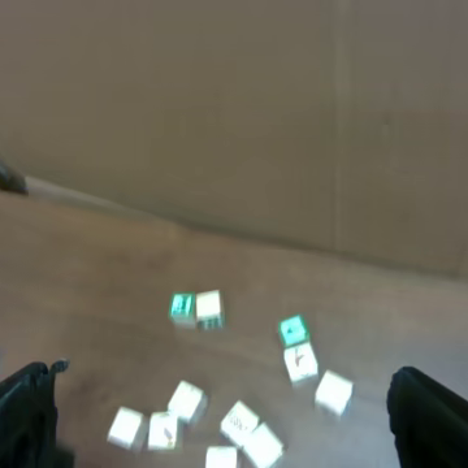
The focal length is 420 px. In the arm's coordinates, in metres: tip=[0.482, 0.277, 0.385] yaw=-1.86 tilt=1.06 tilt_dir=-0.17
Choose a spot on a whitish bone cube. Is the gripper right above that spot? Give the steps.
Whitish bone cube: at (189, 401)
Where the gripper would land: below the image
Error right in the image: about -0.127 m
Error up in the image: about 0.089 m
Image right, in the arm's axes = (cos(yaw), sin(yaw)) = (cos(-1.86), sin(-1.86)) = (-0.285, -0.958)
Image up, in the arm's axes = (-sin(yaw), cos(yaw)) = (0.958, -0.285)
Move = error right * image right + error up * image up = -0.127 * (-0.285, -0.958) + 0.089 * (0.958, -0.285) = (0.121, 0.096) m
Goal = tip + move = (0.482, 0.277) + (0.121, 0.096) = (0.603, 0.373) m
Length of the move = sqrt(0.121^2 + 0.096^2) = 0.154 m
Lined up (within 0.02 m)? 0.154 >= 0.02, so no
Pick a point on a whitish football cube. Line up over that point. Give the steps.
Whitish football cube: at (241, 421)
Where the gripper would land: below the image
Error right in the image: about -0.069 m
Error up in the image: about 0.066 m
Image right, in the arm's axes = (cos(yaw), sin(yaw)) = (cos(-1.86), sin(-1.86)) = (-0.285, -0.958)
Image up, in the arm's axes = (-sin(yaw), cos(yaw)) = (0.958, -0.285)
Move = error right * image right + error up * image up = -0.069 * (-0.285, -0.958) + 0.066 * (0.958, -0.285) = (0.083, 0.047) m
Goal = tip + move = (0.482, 0.277) + (0.083, 0.047) = (0.565, 0.324) m
Length of the move = sqrt(0.083^2 + 0.047^2) = 0.095 m
Lined up to begin with (within 0.02 m)? 0.095 >= 0.02, so no
